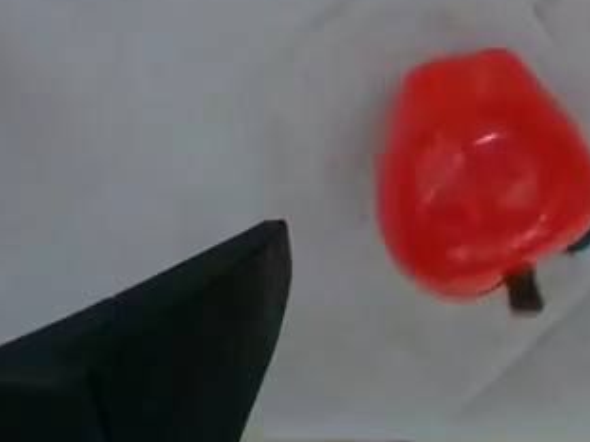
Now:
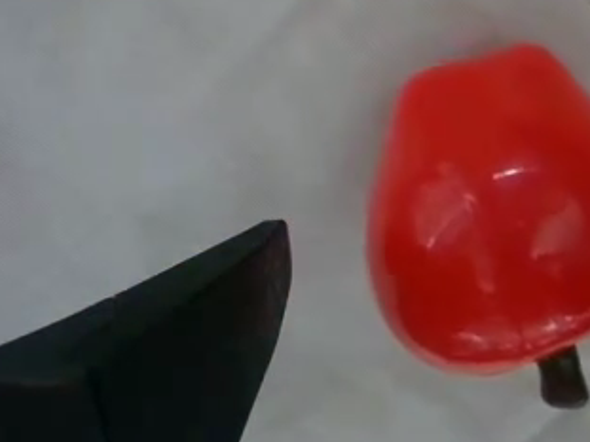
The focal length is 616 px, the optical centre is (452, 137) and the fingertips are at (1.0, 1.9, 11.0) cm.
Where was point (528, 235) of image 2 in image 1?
[500, 184]
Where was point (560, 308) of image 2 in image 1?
[523, 235]
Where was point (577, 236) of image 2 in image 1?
[536, 185]
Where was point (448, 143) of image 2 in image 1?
[442, 117]
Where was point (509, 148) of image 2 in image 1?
[487, 122]
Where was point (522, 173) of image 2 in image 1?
[496, 139]
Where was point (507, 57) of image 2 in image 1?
[485, 57]
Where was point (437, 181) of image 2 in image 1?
[433, 144]
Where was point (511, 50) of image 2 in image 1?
[487, 52]
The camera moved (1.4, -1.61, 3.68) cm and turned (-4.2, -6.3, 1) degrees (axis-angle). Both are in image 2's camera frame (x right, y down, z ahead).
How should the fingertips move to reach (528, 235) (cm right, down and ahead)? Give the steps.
Match in image 1: (500, 184)
Lens distortion: small
With the camera's turn undone = (500, 184) rotated by (4.2, 6.3, -1) degrees = (569, 138)
Disparity in y = 138 - 235 = -97 px
Pixels from centre = 138 - 137 = 1 px
Depth = (focal length * move down - pixels from centre * move ahead) / disparity = (616 * (-1.61) - 1 * 3.68) / (-97) = (-991.76 - 3.68) / (-97) = -995.44 / (-97) = 10.3 cm
Right of the camera = (x - centre x) * depth / focal length = (528 - 452) * 10.3 / 616 = 1.3 cm
Down from the camera = (y - centre y) * depth / focal length = (235 - 137) * 10.3 / 616 = 1.6 cm
From the fingertips = (right, down, depth) - fingertips = (1.3, 1.6, 10.3) - (1.0, 1.9, 11.0) = (0.3, -0.3, -0.7) cm
Between the fingers? yes
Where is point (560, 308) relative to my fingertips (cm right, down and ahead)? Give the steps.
Match in image 1: (523, 235)
Lens distortion: small
With the camera's turn undone = (523, 235) rotated by (4.2, 6.3, -1) degrees = (593, 189)
Disparity in y = 189 - 308 = -119 px
Pixels from centre = 189 - 137 = 52 px
Depth = (focal length * move down - pixels from centre * move ahead) / disparity = (616 * (-1.61) - 52 * 3.68) / (-119) = (-991.76 - 191.36) / (-119) = -1183.12 / (-119) = 9.9 cm
Right of the camera = (x - centre x) * depth / focal length = (560 - 452) * 9.9 / 616 = 1.7 cm
Down from the camera = (y - centre y) * depth / focal length = (308 - 137) * 9.9 / 616 = 2.7 cm
From the fingertips = (right, down, depth) - fingertips = (1.7, 2.7, 9.9) - (1.0, 1.9, 11.0) = (0.7, 0.8, -1.1) cm
Between the fingers? yes
